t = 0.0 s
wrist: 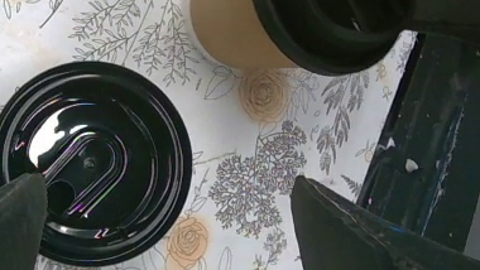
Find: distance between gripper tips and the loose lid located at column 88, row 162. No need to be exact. 0.09 meters.
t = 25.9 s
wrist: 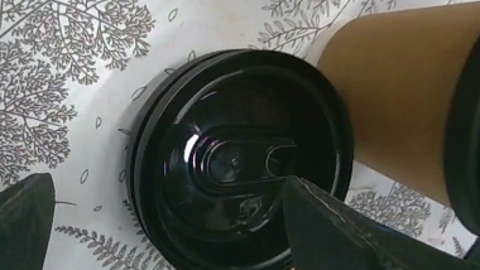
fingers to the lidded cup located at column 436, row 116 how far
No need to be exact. 0.09 meters.
